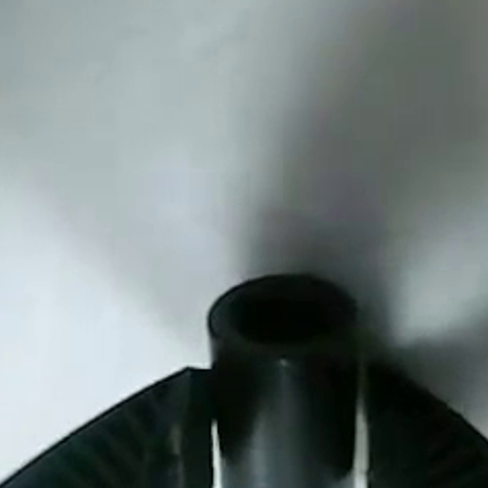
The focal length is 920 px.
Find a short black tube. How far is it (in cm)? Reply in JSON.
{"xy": [290, 421], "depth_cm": 12.1}
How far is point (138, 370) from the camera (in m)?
0.160
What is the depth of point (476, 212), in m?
0.115
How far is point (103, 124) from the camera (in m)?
0.135
